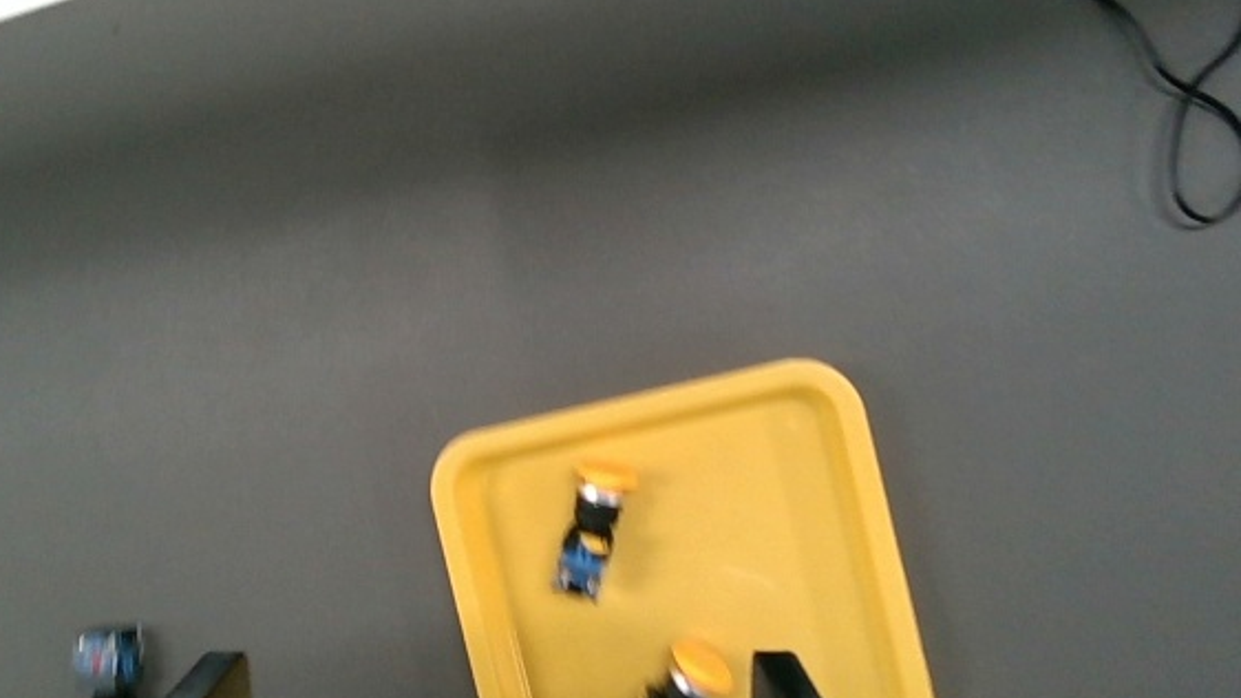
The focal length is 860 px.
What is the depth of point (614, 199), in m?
0.539
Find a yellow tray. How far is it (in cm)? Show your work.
Pixel: (758, 544)
Edge pixels: (480, 694), (907, 591)
Apparent size = sqrt((907 - 480)**2 + (694 - 591)**2) = 439 px
Actual size ~ 26.2 cm
Depth = focal length * actual size / apparent size = 860 * 26.2 / 439 = 51.3 cm
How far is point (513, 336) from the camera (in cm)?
55.4
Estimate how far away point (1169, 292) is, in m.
0.477
